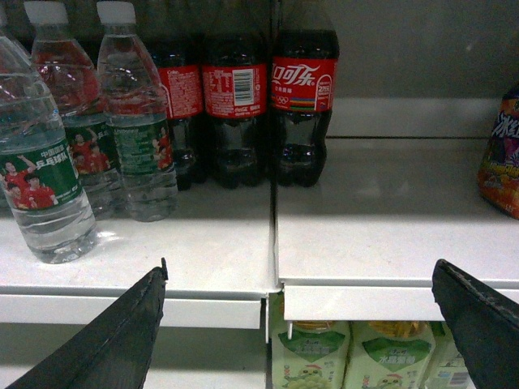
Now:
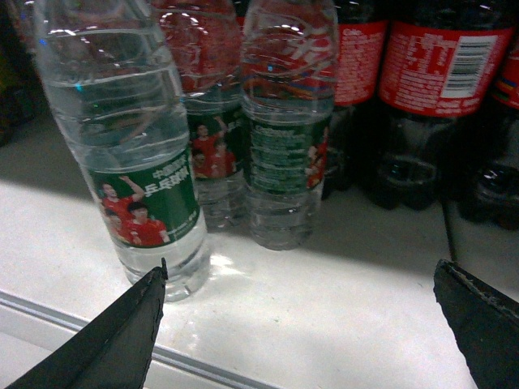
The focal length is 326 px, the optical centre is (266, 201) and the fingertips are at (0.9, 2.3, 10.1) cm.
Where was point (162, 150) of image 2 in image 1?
[45, 138]
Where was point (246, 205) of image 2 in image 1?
[123, 195]
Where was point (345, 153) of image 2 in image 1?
[194, 153]
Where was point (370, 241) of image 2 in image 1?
[217, 207]
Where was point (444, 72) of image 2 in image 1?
[231, 91]
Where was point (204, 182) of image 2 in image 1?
[86, 177]
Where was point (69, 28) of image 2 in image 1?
out of view
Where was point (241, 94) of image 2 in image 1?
[103, 113]
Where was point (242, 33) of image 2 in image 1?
[96, 76]
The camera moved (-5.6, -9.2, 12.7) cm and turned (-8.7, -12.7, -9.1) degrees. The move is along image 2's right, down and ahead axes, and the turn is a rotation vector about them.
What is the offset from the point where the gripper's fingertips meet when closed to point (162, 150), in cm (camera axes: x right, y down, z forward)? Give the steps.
Match in image 1: (45, 138)
Lens distortion: small
Corrected for the turn = (45, 138) rotated by (8.7, 12.7, 9.1) degrees = (146, 68)
Parallax in y = 68 − 150 = -82 px
Pixels from centre = 68 − 201 = -133 px
Depth = (focal length × move down − pixels from centre × move ahead) / parallax = (326 × (-9.2) − (-133) × 12.7) / (-82) = (-2999.2 − (-1689.1)) / (-82) = -1310.1 / (-82) = 16.0 cm
Right of the camera = (x − centre x) × depth / focal length = (162 − 266) × 16.0 / 326 = -5.1 cm
Down from the camera = (y − centre y) × depth / focal length = (150 − 201) × 16.0 / 326 = -2.5 cm
Offset = (right, down, depth) − fingertips = (-5.1, -2.5, 16.0) − (0.9, 2.3, 10.1) = (-6.0, -4.8, 5.9) cm
If I closed now, would that point be between the fingertips? no
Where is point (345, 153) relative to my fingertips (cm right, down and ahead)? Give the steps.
Match in image 1: (194, 153)
Lens distortion: small
Corrected for the turn = (194, 153) rotated by (8.7, 12.7, 9.1) degrees = (279, 97)
Parallax in x = 279 − 345 = -66 px
Pixels from centre = 279 − 266 = 13 px
Depth = (focal length × move right − pixels from centre × move ahead) / parallax = (326 × (-5.6) − 13 × 12.7) / (-66) = (-1825.6 − 165.1) / (-66) = -1990.7 / (-66) = 30.2 cm
Right of the camera = (x − centre x) × depth / focal length = (345 − 266) × 30.2 / 326 = 7.3 cm
Down from the camera = (y − centre y) × depth / focal length = (153 − 201) × 30.2 / 326 = -4.4 cm
Offset = (right, down, depth) − fingertips = (7.3, -4.4, 30.2) − (0.9, 2.3, 10.1) = (6.4, -6.7, 20.1) cm
If I closed now, would that point be between the fingertips? no
